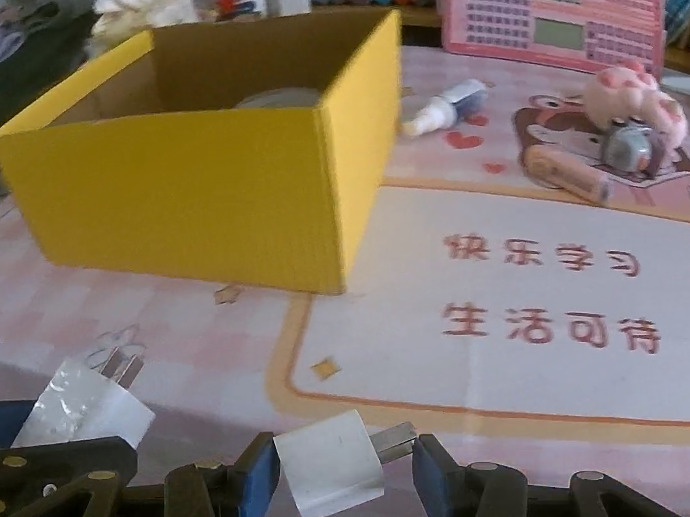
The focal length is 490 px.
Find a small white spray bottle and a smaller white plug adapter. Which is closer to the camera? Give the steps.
Small white spray bottle: at (445, 107), depth ≈ 39.6 cm
Smaller white plug adapter: at (330, 466), depth ≈ 13.1 cm
Comparison: 13.1 < 39.6
Closer to the camera: smaller white plug adapter
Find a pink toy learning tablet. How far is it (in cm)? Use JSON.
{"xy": [552, 19], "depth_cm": 51.5}
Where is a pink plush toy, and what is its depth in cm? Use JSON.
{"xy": [637, 98], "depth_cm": 35.3}
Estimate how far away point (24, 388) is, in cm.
28.1
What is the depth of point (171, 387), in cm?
25.4
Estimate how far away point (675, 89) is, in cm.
52.6
